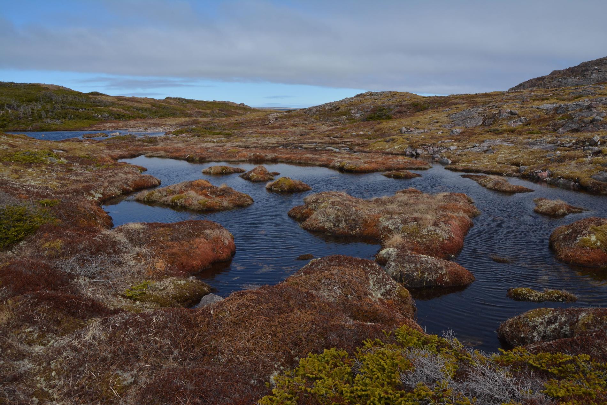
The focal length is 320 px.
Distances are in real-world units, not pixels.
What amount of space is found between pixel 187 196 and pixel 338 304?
30.7m

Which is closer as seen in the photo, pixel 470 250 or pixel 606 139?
pixel 470 250

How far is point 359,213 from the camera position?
32281 millimetres

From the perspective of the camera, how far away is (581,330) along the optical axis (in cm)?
1255

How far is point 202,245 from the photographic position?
24.8 metres

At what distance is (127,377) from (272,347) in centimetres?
425

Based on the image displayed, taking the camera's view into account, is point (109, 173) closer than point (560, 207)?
No

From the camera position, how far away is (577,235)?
2550 centimetres

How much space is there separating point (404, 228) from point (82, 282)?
23.9m

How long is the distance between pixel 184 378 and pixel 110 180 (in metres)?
45.8

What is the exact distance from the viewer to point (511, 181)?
53719 mm

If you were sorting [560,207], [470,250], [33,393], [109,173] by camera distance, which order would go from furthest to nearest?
[109,173], [560,207], [470,250], [33,393]

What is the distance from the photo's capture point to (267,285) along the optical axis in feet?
51.7

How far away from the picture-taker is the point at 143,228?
2525cm

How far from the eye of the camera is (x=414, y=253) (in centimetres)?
2281

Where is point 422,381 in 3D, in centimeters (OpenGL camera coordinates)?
(302, -453, -802)

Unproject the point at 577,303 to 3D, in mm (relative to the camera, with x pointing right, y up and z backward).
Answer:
(15944, -5876, -18406)

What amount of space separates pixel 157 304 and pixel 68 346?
750 centimetres

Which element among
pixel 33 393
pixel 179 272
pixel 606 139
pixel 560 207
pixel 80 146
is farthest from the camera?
pixel 80 146

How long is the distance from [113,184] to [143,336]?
42220 mm

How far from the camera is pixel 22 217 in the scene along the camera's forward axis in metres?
21.8

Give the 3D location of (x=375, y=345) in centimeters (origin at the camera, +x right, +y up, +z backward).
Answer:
(235, -468, -1038)

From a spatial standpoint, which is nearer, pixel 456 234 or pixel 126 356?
pixel 126 356
